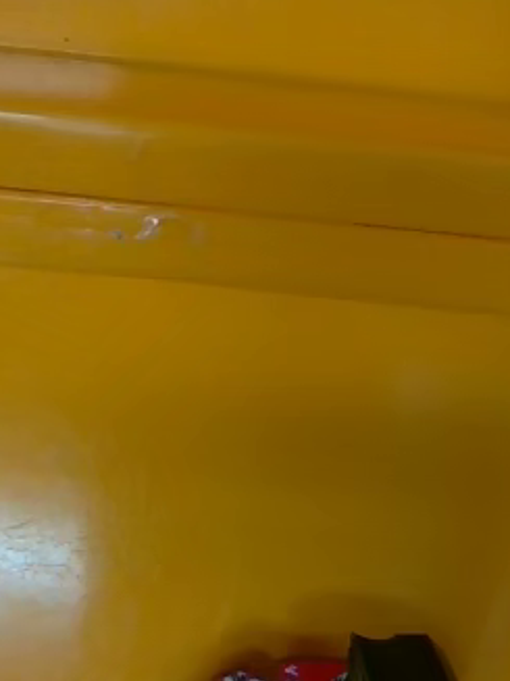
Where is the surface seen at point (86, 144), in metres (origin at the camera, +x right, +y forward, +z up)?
(-0.031, 0.145, 0.036)

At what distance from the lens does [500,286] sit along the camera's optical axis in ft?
0.538

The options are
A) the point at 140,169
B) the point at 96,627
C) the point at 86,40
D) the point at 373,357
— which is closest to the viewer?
the point at 140,169

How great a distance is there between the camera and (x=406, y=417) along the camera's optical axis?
0.246 metres

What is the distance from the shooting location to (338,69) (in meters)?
0.205

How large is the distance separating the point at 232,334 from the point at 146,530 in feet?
0.227

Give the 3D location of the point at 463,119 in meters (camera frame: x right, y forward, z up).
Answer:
(0.051, 0.204, 0.055)

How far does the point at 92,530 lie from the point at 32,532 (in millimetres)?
19

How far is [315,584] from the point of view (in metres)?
0.267

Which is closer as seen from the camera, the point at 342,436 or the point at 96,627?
the point at 342,436

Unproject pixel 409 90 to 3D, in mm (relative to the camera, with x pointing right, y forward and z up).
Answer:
(39, 208, 64)

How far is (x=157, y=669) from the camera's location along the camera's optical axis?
27.5cm

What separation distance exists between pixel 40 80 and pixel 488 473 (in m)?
0.172

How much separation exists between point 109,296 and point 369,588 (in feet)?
0.414

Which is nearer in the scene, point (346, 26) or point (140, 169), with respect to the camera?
point (140, 169)

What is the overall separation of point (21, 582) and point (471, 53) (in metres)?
0.202

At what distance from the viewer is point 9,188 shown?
5.79 inches

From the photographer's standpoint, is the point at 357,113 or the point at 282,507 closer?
the point at 357,113

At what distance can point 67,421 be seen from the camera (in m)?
0.236

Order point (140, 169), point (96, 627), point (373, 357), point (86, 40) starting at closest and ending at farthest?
point (140, 169) < point (86, 40) < point (373, 357) < point (96, 627)

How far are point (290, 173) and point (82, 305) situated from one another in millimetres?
93

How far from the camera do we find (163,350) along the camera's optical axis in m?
0.230

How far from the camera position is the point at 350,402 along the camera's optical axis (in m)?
0.242
